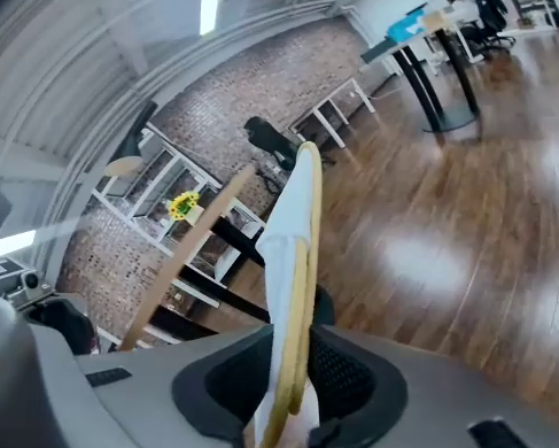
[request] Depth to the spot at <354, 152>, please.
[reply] 2.12m
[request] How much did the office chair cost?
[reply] The photo can't show what the chair cost, so I can't tell.
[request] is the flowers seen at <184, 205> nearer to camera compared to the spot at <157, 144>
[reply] yes
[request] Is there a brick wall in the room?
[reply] Yes, there is a brick wall in the background.
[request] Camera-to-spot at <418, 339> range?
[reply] 0.45m
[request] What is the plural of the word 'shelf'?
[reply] The plural of 'shelf' is 'shelves'.
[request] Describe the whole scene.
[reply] This is a tilted, wide-angle view of an office-like room with a shiny wooden floor, brickwork and a white ceiling. A gripper at the bottom holds a white and pale yellow item upright. Behind it are tables, dark office chairs, white shelving and a bright yellow flower.
